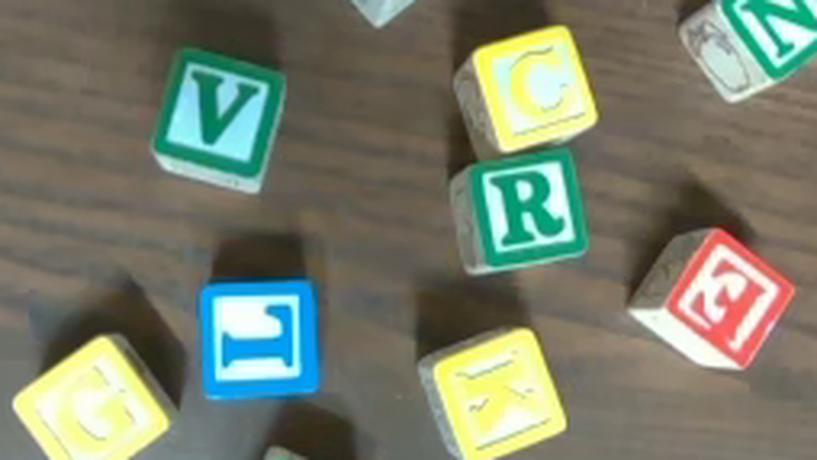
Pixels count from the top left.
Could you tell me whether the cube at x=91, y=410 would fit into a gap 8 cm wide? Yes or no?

yes

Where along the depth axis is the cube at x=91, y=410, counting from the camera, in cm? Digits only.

27.1

